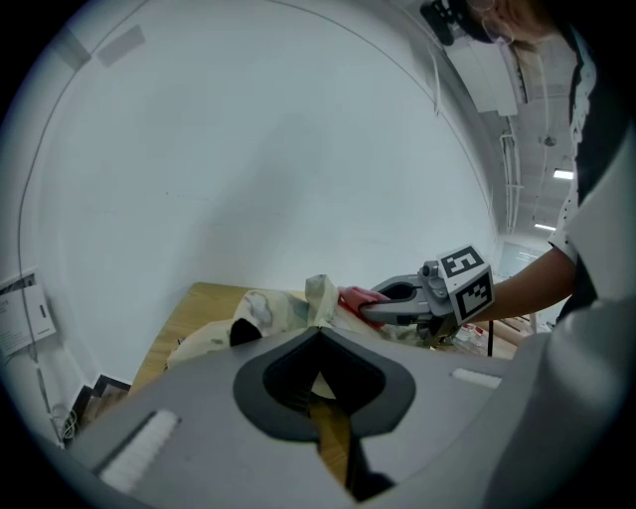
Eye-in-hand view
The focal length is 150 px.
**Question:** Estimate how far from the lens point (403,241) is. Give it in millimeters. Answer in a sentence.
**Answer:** That's 702 mm.

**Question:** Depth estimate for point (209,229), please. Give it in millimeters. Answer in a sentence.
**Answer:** Its depth is about 374 mm.

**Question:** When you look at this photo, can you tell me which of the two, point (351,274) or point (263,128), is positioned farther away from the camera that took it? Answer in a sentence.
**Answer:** That's point (351,274).

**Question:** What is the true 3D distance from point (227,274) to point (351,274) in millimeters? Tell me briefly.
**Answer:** Roughly 463 mm.

